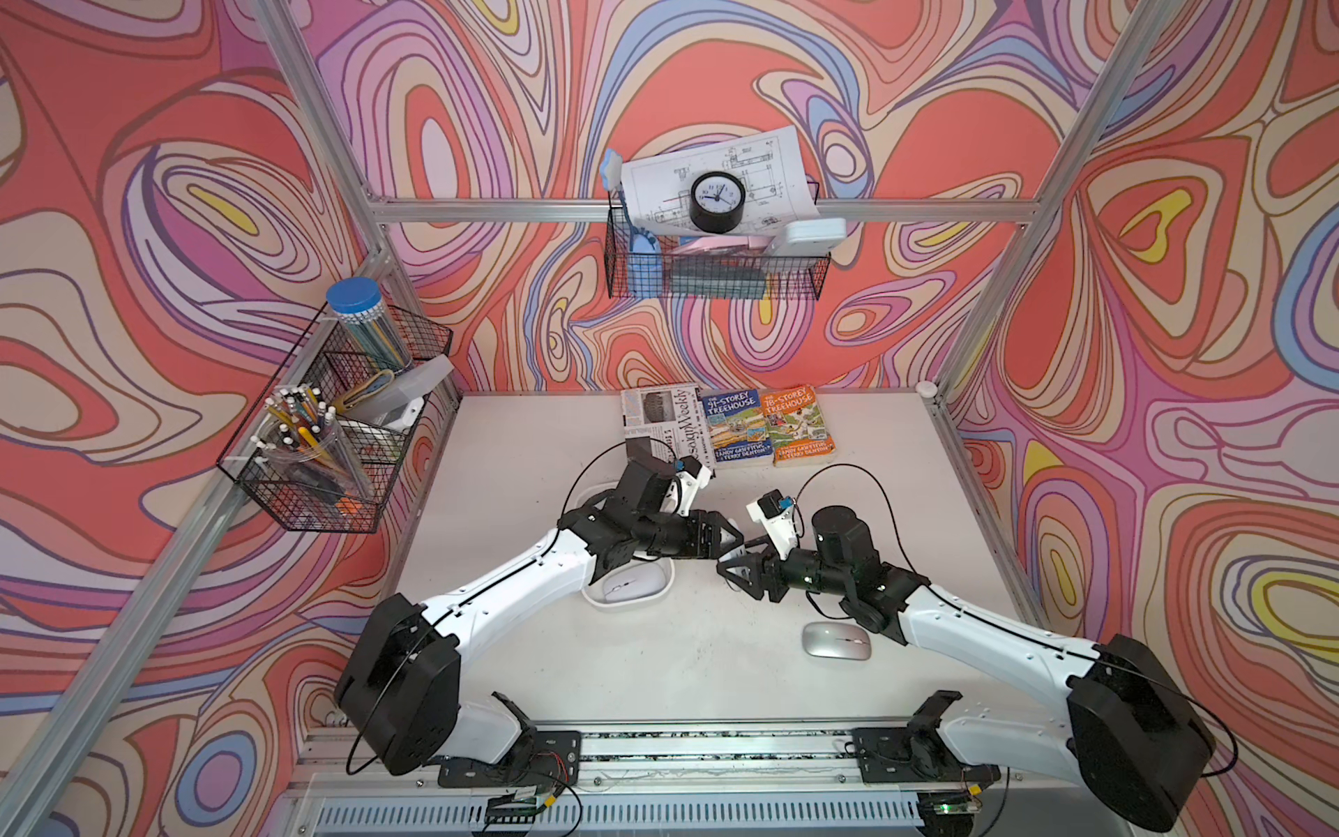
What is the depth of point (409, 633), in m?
0.46
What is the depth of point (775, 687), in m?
0.82
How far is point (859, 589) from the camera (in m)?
0.64
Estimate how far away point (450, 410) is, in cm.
125.2
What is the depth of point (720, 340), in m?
1.16
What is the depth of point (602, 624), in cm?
88.2
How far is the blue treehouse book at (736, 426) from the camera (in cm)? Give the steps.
True size ≈ 12.5 cm
Edges: (709, 432), (764, 420)
Apparent size = √((764 − 709)² + (432 − 420)²) = 56 px
Focal length ≈ 510 px
Distance from the camera = focal length × true size ÷ apparent size = 510 × 12.5 ÷ 56 = 113.8 cm
